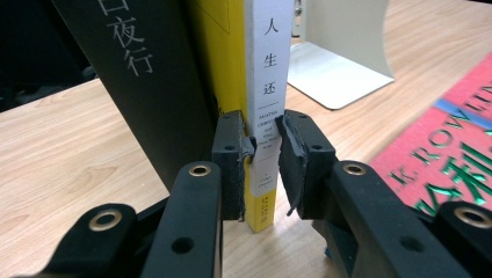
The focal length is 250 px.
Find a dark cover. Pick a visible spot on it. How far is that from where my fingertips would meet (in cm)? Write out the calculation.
Where the fingertips would meet: at (268, 153), depth ≈ 11.2 cm
Dark cover: at (127, 31), depth ≈ 9.1 cm
Forward = object depth - fingertip depth = 9.1 - 11.2 = -2.1 cm
Right of the fingertips ≈ -5.4 cm
Down from the fingertips ≈ -4.6 cm
Distance = √(forward² + right² + down²) = √((-2.1)² + (-5.4)² + (-4.6)²) = 7.4 cm
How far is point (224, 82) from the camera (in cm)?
10.6
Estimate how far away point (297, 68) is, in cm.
28.8
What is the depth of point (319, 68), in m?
0.283
